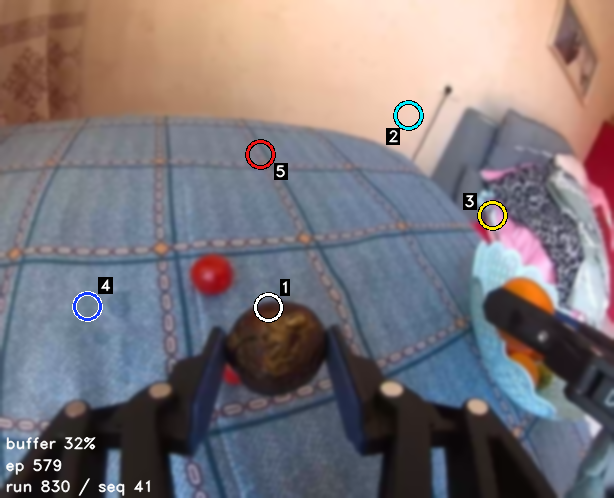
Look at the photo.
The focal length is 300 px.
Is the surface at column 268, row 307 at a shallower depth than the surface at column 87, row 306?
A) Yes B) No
A
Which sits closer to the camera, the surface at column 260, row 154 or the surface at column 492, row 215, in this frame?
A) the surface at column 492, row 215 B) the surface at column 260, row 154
B
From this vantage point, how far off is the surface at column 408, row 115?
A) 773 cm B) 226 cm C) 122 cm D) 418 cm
C
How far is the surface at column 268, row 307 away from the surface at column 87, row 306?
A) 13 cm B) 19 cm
A
